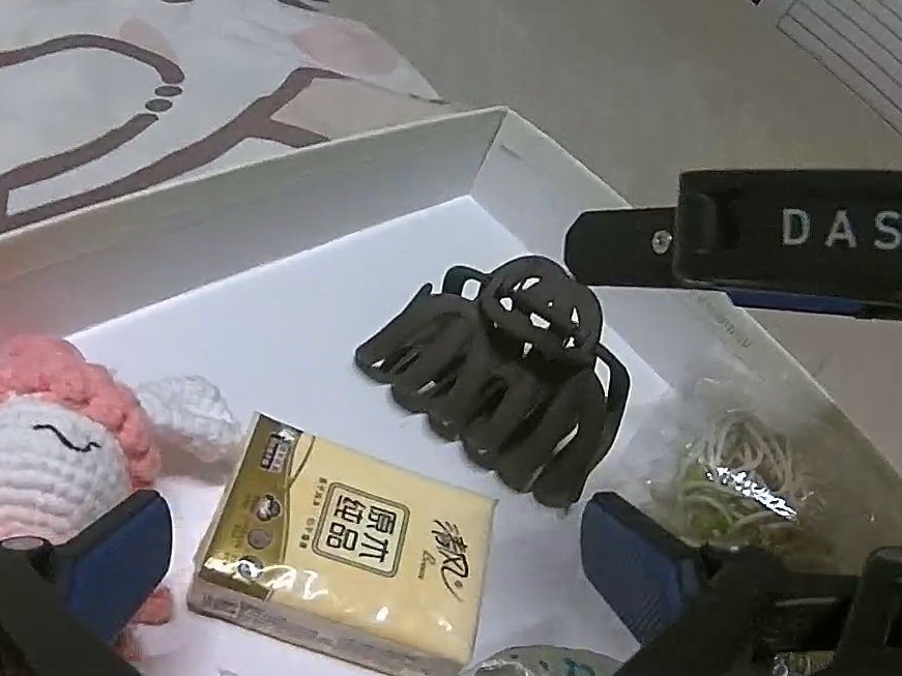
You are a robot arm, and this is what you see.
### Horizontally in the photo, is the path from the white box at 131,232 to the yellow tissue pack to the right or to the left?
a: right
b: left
a

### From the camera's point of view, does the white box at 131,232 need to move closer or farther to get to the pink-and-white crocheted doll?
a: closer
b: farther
a

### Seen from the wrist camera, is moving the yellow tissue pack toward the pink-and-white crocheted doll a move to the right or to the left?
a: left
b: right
a

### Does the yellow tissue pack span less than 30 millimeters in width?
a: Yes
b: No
b

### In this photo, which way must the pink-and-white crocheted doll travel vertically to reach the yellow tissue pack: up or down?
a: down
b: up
a

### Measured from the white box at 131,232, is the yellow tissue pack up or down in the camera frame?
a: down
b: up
a

